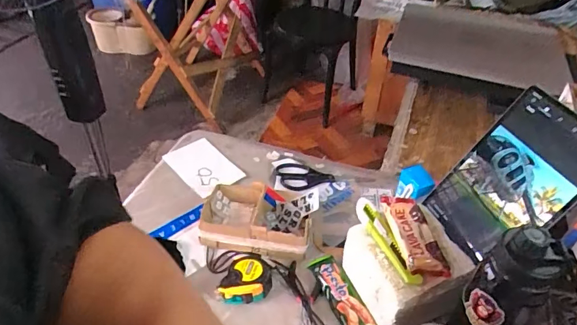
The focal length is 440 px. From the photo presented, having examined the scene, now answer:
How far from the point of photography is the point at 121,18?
2.56 metres

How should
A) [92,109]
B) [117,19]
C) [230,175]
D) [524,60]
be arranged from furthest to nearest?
[117,19]
[524,60]
[92,109]
[230,175]

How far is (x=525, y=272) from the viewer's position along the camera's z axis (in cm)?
45.9

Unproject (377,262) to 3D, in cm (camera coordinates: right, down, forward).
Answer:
(12.7, 14.3, 62.9)

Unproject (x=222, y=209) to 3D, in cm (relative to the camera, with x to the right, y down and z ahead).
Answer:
(-12.0, 8.6, 81.3)

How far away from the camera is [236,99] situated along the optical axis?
2.90 meters

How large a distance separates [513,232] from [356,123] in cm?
187.4

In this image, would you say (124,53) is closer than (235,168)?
No

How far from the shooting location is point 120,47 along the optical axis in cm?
273.8

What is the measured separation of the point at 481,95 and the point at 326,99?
142.6 cm

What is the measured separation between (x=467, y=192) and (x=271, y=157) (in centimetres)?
41.2

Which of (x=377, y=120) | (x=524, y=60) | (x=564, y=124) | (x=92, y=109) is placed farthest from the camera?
(x=377, y=120)

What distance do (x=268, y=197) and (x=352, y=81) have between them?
184.1 cm

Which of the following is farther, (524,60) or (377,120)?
(377,120)

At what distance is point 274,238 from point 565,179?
0.43m

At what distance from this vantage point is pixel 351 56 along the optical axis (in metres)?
2.35

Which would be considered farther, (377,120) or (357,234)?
(377,120)

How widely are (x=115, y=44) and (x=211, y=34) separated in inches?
22.25

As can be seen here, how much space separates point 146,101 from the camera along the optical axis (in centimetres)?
235.4

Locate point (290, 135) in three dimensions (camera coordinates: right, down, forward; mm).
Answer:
(10, -135, 2274)

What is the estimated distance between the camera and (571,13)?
181.8cm

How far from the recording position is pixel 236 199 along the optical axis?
0.81m

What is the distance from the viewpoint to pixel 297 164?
0.91m
